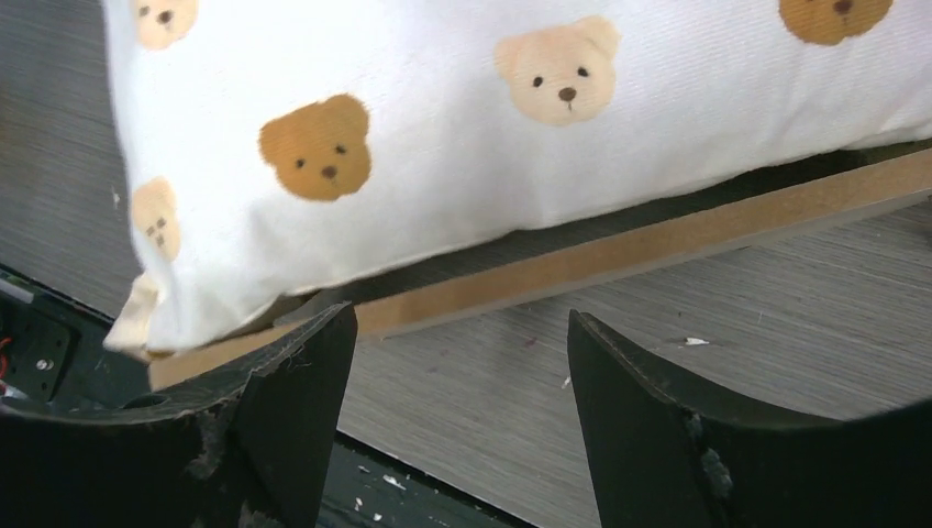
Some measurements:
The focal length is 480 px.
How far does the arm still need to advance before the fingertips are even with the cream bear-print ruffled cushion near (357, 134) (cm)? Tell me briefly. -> Roughly 6.5 cm ahead of the tips.
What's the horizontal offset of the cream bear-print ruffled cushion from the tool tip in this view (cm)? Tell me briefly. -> Close to 3.8 cm left.
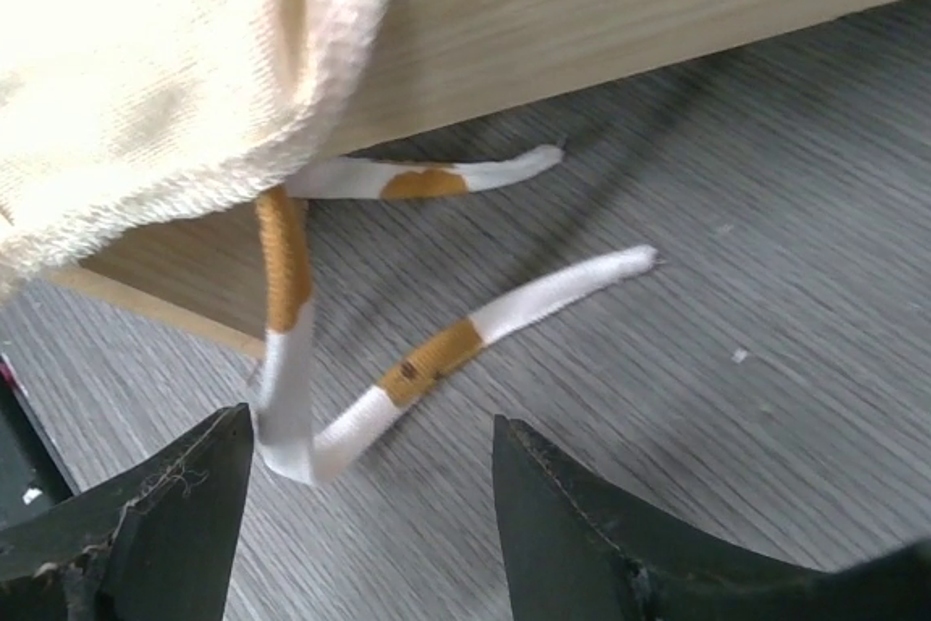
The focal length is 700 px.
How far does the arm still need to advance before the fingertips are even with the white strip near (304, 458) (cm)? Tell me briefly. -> Roughly 1.3 cm ahead of the tips.
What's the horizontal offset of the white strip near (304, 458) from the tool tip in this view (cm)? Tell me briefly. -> Close to 1.7 cm left.
